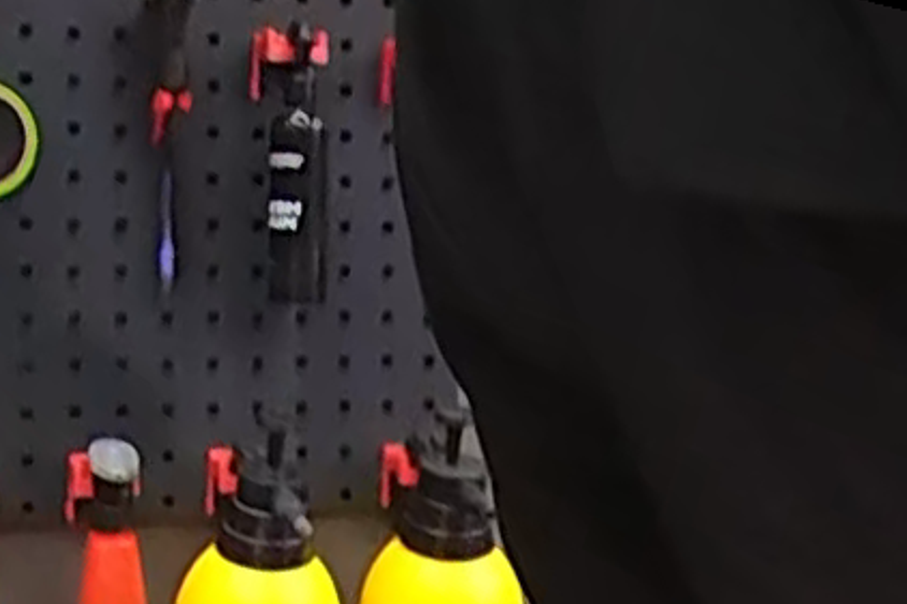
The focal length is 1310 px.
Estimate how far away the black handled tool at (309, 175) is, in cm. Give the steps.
Opposite edges: (296, 22), (296, 303)
True span across the line of sight ~ 22.1 cm
Span in the image = 303 - 22 = 281 px
Depth = focal length * true span / span in the image = 1310 * 22.1 / 281 = 103.0 cm
